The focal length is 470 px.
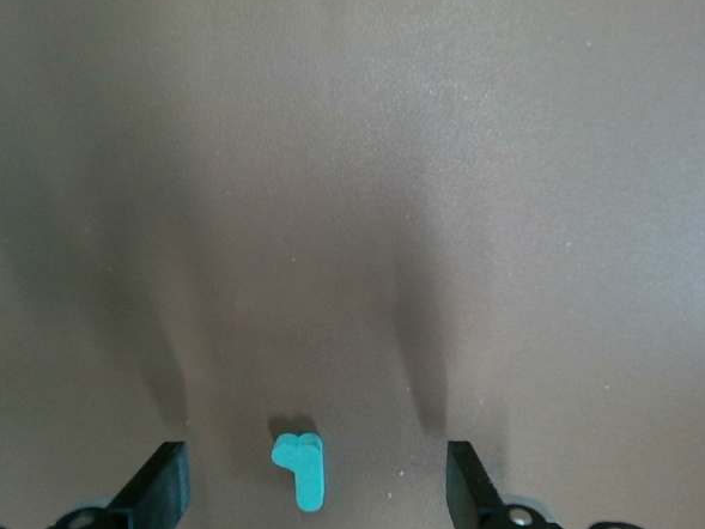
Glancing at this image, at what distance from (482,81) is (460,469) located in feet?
0.375

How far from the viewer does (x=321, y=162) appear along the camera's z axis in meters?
0.146

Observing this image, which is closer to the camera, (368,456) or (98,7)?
(98,7)

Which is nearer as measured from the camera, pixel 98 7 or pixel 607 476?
pixel 98 7

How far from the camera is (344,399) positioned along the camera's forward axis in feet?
0.524

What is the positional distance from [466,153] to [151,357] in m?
0.124

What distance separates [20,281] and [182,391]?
0.065 metres

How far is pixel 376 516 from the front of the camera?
0.550ft

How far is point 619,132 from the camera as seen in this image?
0.470 feet

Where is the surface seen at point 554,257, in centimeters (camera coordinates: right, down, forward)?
(6.5, -0.2, 15.0)

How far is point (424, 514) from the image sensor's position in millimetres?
167

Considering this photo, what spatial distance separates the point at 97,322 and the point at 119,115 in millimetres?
69

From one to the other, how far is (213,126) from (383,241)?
64 millimetres

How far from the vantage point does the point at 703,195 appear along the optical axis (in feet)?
0.480

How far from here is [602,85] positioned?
141mm

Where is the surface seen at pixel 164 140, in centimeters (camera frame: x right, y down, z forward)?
(-5.9, -3.9, 14.5)

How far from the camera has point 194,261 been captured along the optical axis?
0.497 feet

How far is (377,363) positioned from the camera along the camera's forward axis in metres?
0.157

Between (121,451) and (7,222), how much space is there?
8.8 cm

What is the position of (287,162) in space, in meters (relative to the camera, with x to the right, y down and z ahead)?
(-0.020, -0.032, 0.146)
